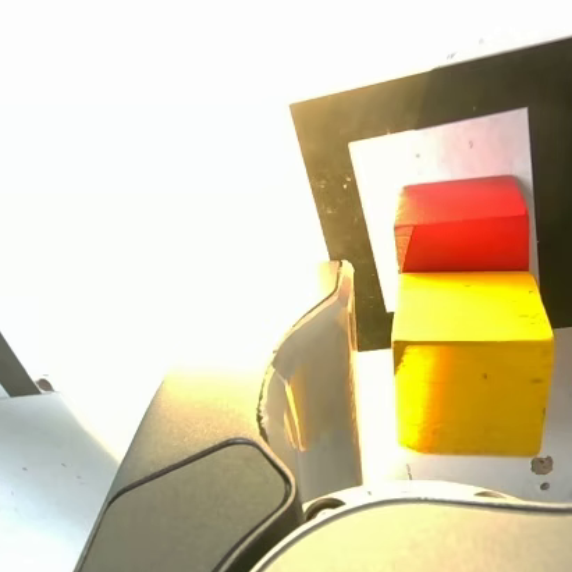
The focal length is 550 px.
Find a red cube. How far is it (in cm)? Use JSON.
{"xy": [459, 224], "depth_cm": 16.2}
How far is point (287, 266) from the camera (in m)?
0.22
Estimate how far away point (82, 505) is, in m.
0.33
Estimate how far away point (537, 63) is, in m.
0.17
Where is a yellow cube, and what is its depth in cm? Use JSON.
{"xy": [472, 345], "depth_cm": 13.7}
